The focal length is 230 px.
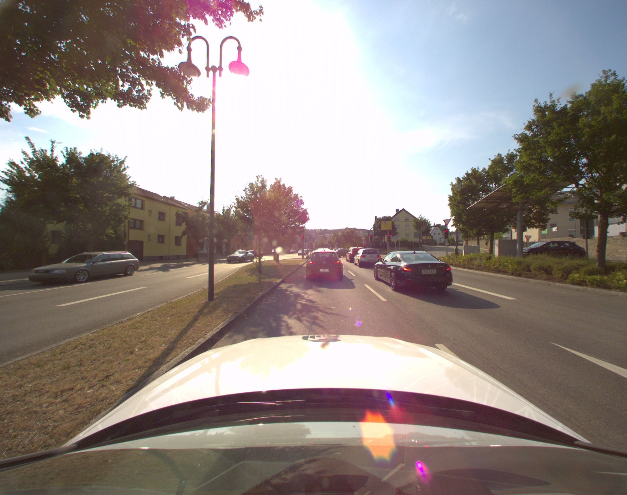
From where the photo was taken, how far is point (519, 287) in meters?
8.54

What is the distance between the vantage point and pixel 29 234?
19317 mm

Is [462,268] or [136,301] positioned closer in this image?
[136,301]

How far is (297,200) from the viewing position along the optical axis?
76.2ft

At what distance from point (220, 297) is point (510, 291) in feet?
30.3

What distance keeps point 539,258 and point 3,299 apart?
73.3ft

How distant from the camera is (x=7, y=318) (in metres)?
5.25

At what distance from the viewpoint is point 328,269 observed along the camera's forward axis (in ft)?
35.2

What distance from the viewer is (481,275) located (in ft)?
39.9

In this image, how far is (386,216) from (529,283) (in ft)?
176

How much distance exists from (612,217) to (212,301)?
15.8 meters

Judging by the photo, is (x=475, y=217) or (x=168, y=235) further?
(x=168, y=235)

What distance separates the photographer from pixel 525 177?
32.1ft

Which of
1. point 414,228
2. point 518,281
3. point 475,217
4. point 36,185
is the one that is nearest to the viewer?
point 518,281

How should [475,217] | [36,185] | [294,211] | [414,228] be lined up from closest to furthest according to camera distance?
[36,185]
[475,217]
[294,211]
[414,228]

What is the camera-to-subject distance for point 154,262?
83.1 feet

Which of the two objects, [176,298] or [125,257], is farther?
[125,257]

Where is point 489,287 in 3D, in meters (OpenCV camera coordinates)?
(6.21, 1.50, 8.47)

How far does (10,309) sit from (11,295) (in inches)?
129

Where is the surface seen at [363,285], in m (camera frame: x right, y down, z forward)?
(1.84, 1.56, 9.40)

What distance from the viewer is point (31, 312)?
5777mm

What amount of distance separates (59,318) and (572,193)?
16.3m

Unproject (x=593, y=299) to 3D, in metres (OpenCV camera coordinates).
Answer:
(7.54, 1.45, 6.41)
